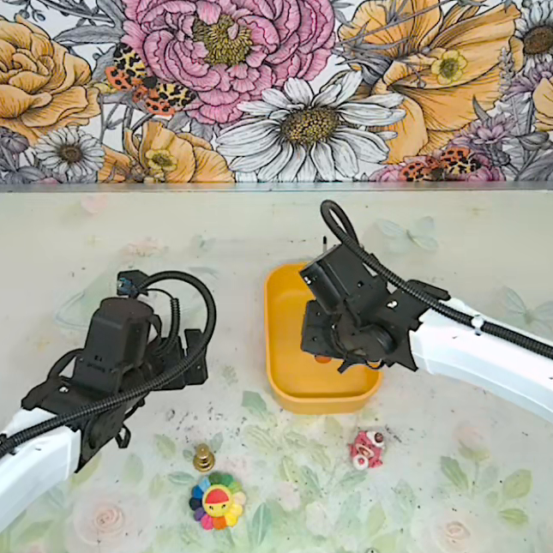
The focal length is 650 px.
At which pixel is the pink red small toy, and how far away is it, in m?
(365, 448), 0.864 m
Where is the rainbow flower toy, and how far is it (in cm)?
(217, 499), 85.1 cm
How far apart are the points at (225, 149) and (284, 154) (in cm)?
11.1
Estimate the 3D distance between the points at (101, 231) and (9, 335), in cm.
24.4
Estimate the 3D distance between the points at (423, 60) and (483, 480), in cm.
65.4
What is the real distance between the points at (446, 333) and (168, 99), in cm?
71.1
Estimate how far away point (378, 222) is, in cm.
119.1
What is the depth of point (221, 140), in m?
1.197
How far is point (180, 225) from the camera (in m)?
1.184
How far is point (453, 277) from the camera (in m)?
1.111
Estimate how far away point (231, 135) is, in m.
1.187
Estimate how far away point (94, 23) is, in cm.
101.8
